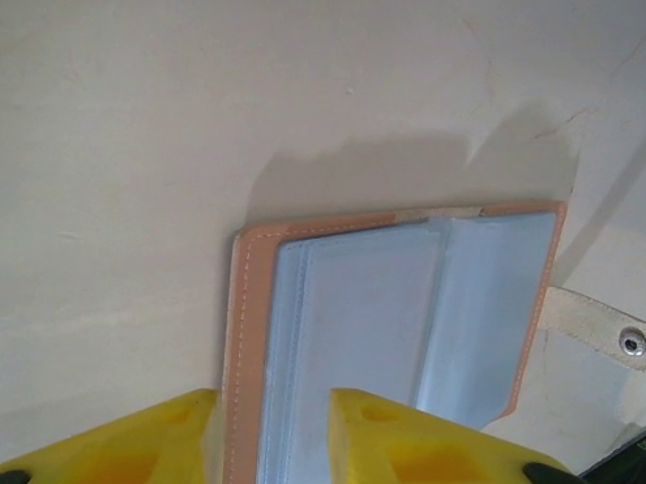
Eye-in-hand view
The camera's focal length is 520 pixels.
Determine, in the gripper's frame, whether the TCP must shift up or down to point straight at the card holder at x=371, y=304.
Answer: In the gripper's frame, pointing straight at the card holder at x=371, y=304 requires the gripper to move down.
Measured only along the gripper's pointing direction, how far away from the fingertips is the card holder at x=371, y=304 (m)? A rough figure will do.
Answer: Moving straight along its axis, the tool tip reaches the level of the card holder at x=371, y=304 after 0.07 m.
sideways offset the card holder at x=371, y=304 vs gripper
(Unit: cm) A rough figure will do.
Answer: For the fingers to line up with the card holder at x=371, y=304, the hand should shift 3 cm right.
